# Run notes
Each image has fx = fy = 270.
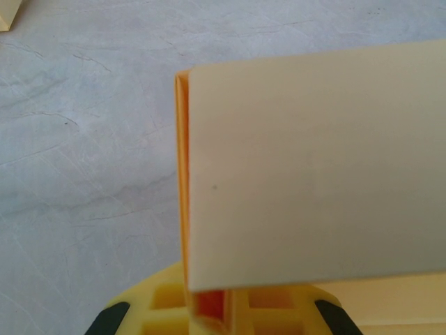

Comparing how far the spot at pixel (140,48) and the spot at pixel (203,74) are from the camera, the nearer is the spot at pixel (203,74).
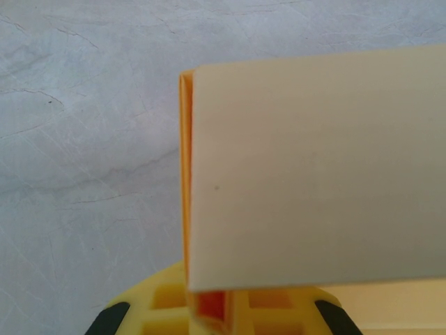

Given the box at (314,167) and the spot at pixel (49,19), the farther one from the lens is the spot at pixel (49,19).
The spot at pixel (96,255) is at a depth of 149 mm.
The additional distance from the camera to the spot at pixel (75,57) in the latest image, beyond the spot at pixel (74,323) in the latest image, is 77 mm.
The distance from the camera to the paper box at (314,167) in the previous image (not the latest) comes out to 52 mm.
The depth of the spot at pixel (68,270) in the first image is 158 mm.
